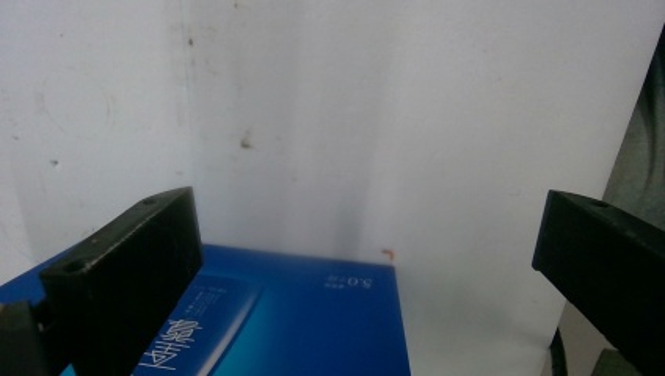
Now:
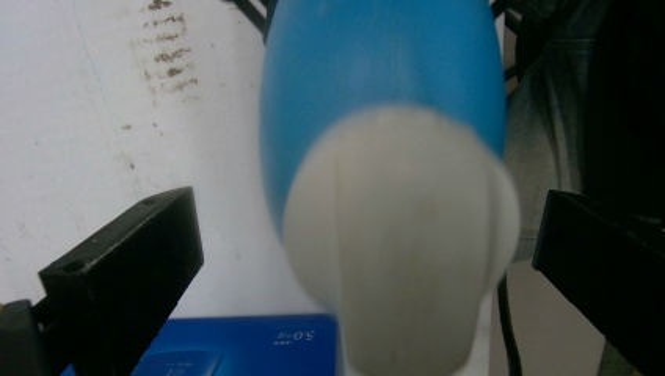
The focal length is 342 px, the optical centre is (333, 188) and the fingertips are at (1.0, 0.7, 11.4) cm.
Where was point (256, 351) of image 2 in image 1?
[304, 290]
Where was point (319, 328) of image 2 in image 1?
[377, 278]
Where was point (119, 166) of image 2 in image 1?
[175, 40]
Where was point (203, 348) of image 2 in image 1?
[239, 278]
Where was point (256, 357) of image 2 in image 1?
[305, 297]
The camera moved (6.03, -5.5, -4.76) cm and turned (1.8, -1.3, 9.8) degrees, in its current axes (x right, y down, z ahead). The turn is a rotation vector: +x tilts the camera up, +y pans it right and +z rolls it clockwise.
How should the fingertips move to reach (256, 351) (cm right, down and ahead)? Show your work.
Match in image 1: (304, 290)
Lens distortion: small
Without the rotation = (304, 290) rotated by (-1.8, 1.3, -9.8) degrees = (330, 304)
Shift in x = 330 - 256 = 74 px
Pixels from centre = 330 - 333 = -3 px
Depth = (focal length · move right - pixels from centre · move ahead) / shift = (342 · 6.03 - (-3) · (-4.76)) / 74 = (2062.26 - 14.28) / 74 = 2047.98 / 74 = 27.7 cm
Right of the camera ≈ -6.3 cm
Down from the camera ≈ 13.4 cm
From the fingertips = (right, down, depth) - fingertips = (-6.3, 13.4, 27.7) - (1.0, 0.7, 11.4) = (-7.3, 12.7, 16.3) cm
Would the fingertips close on that exact spot? no
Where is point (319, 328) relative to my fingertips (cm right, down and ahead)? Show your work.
Match in image 1: (377, 278)
Lens distortion: small
Without the rotation = (377, 278) rotated by (-1.8, 1.3, -9.8) degrees = (401, 280)
Shift in x = 401 - 319 = 82 px
Pixels from centre = 401 - 333 = 68 px
Depth = (focal length · move right - pixels from centre · move ahead) / shift = (342 · 6.03 - 68 · (-4.76)) / 82 = (2062.26 - (-323.68)) / 82 = 2385.94 / 82 = 29.1 cm
Right of the camera = (x - centre x) · depth / focal length = (319 - 333) · 29.1 / 342 = -1.2 cm
Down from the camera = (y - centre y) · depth / focal length = (328 - 188) · 29.1 / 342 = 11.9 cm
From the fingertips = (right, down, depth) - fingertips = (-1.2, 11.9, 29.1) - (1.0, 0.7, 11.4) = (-2.2, 11.2, 17.7) cm
Would the fingertips close on that exact spot? no
